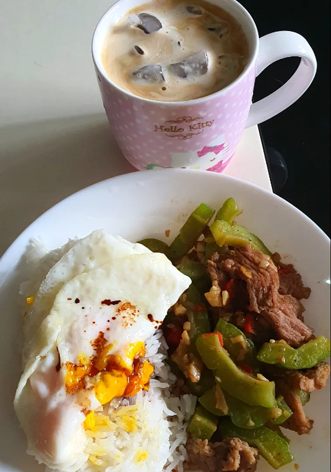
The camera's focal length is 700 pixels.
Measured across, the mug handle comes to 3.3 cm.
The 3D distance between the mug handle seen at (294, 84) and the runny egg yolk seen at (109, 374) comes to 20.3 cm.
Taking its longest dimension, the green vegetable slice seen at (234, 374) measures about 5.7 cm.
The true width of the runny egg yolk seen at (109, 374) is 4.6 cm.
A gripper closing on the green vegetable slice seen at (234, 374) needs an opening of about 1.5 cm.
